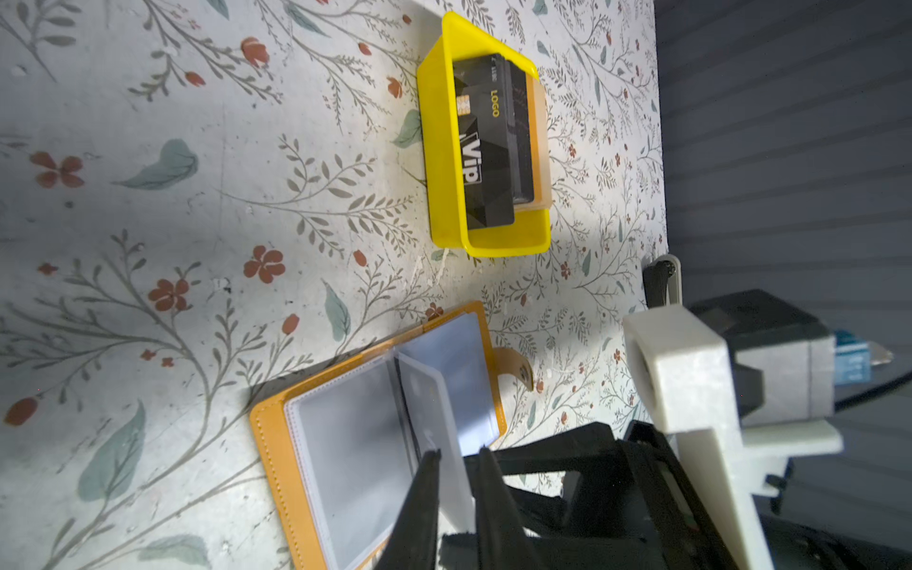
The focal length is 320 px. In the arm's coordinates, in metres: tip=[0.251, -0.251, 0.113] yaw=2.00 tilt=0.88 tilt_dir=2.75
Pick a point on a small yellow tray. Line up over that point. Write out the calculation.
Small yellow tray: at (524, 238)
Going straight down, the gripper lands at: (332, 407)
Offset right in the image ≈ 0.134 m
Offset up in the image ≈ 0.097 m
Image right, in the arm's axes = (cos(yaw), sin(yaw)) = (cos(2.00), sin(2.00)) = (-0.416, 0.909)
Image up, in the arm's axes = (-sin(yaw), cos(yaw)) = (-0.909, -0.416)
Move = offset right × image right + offset up × image up = 0.134 × (-0.416, 0.909) + 0.097 × (-0.909, -0.416) = (-0.144, 0.081) m
Target = tip + move = (0.251, -0.251) + (-0.144, 0.081) = (0.107, -0.170) m
Length of the move = √((-0.144)² + 0.081²) = 0.165 m
Lined up before moving (within 0.02 m)? 0.165 ≥ 0.02, so no
